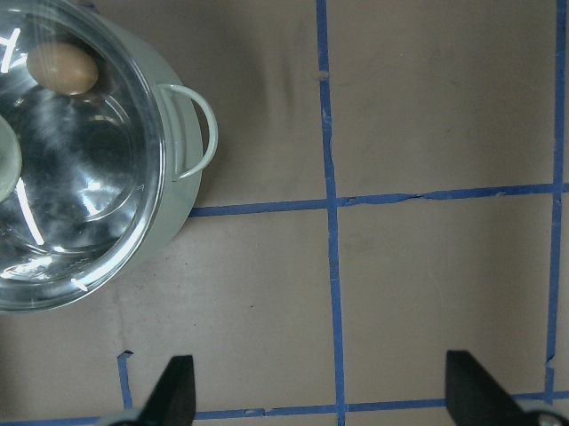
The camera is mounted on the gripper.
Judging by the wrist camera, the tool tip reaches alignment with the egg at [62, 67] by moving up.
The lateral shift required before the jaws line up with the lid at [82, 132] is 20 cm to the left.
To reach the egg at [62, 67], the hand has to go left.
The fingertips would draw even with the lid at [82, 132] after a forward move of 24 cm.
In the gripper frame, the vertical correction needed to align with the lid at [82, 132] is 11 cm up.
Along where the gripper points, the separation between its tips and the egg at [62, 67] is 21 cm.
